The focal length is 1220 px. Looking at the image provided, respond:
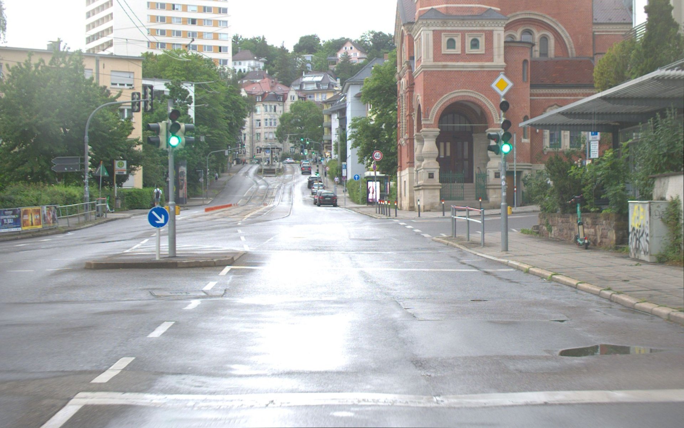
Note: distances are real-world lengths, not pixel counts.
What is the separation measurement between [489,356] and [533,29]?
218 feet

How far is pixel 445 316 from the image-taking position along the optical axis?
48.0ft

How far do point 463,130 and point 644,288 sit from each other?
54117mm

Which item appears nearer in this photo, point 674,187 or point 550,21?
point 674,187

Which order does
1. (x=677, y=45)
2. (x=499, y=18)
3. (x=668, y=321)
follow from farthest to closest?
(x=499, y=18) → (x=677, y=45) → (x=668, y=321)

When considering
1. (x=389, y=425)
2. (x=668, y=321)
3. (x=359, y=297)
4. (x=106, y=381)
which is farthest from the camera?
(x=359, y=297)

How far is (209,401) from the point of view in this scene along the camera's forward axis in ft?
28.4

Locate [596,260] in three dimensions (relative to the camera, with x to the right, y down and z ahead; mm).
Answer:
(4978, 979, 23619)

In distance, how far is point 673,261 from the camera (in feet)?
74.0

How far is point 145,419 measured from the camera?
7.81 meters

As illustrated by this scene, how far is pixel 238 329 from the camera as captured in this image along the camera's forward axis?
42.8 ft

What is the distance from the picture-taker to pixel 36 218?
4827 cm

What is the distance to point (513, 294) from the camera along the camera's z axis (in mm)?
17656

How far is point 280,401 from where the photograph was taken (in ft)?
28.2

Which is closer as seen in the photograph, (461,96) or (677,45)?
(677,45)

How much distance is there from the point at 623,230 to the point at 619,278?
877cm

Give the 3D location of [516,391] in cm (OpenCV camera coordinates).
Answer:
(131, 134, 906)

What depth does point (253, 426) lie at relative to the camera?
7.63m

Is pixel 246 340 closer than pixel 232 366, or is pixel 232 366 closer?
pixel 232 366

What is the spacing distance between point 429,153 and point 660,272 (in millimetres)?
50573

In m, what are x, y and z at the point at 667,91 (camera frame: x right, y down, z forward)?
(7.48, -2.67, 27.85)

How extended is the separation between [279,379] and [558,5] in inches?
2695

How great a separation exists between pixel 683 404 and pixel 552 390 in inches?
40.7
